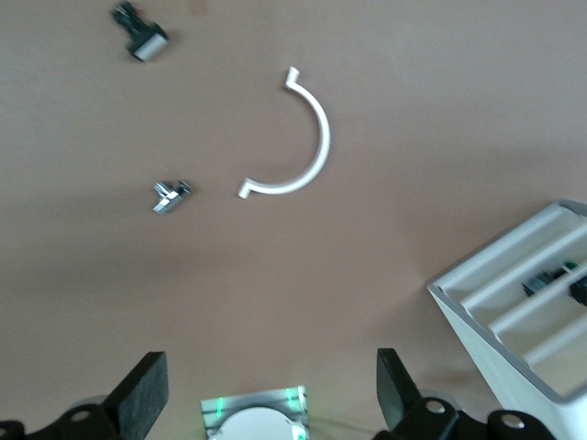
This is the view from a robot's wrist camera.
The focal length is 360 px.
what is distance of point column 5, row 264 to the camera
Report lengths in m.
0.526 m, roughly.

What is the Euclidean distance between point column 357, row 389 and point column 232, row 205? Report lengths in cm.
I get 43.2 cm.

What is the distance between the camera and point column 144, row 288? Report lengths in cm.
About 56.5 cm from the camera.

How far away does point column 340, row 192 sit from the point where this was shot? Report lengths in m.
Roughly 0.559 m.

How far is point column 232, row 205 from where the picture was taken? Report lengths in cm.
I'd estimate 54.3 cm.

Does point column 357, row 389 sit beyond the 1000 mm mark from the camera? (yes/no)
no

